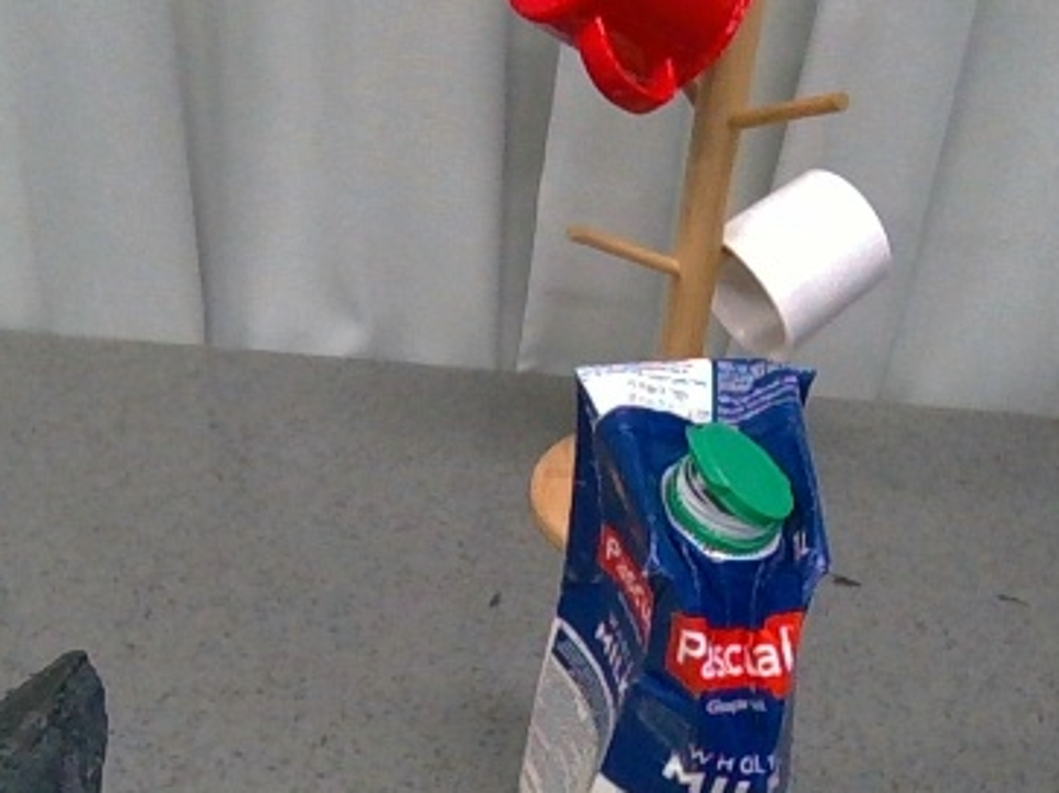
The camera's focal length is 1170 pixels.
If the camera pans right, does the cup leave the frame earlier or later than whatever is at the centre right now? Later.
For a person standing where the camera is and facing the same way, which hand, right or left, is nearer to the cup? Right.
